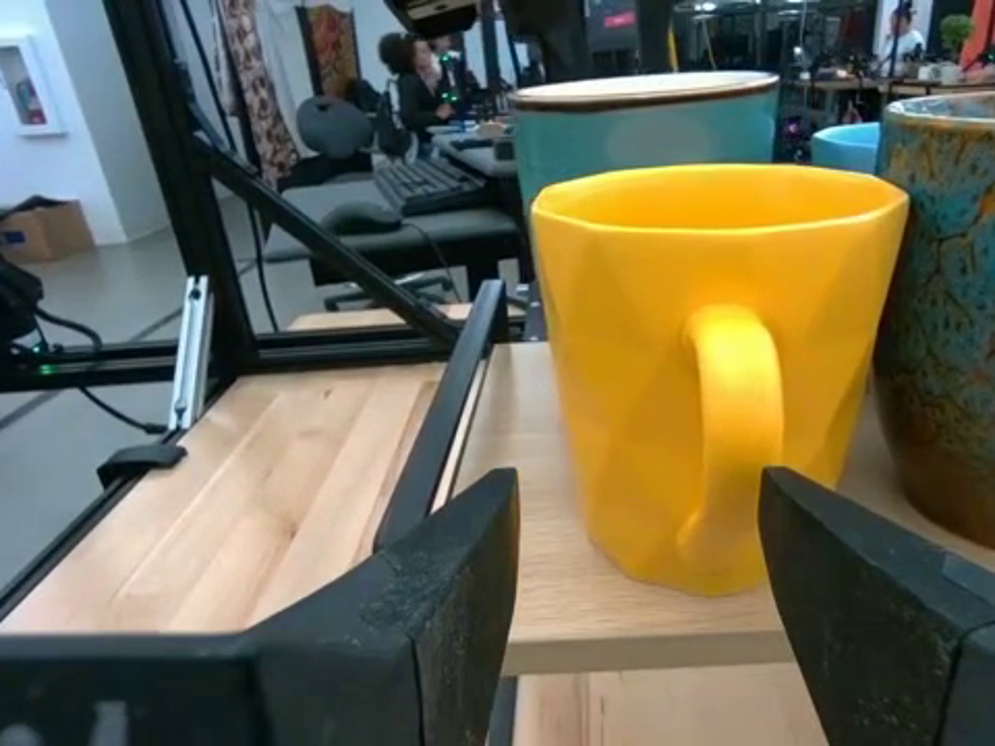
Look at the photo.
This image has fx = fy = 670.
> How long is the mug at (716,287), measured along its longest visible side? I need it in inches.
4.7 inches
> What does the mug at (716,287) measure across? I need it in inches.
2.9 inches
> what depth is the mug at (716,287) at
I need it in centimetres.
13.1 centimetres
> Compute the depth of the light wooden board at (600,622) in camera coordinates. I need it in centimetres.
17.0 centimetres
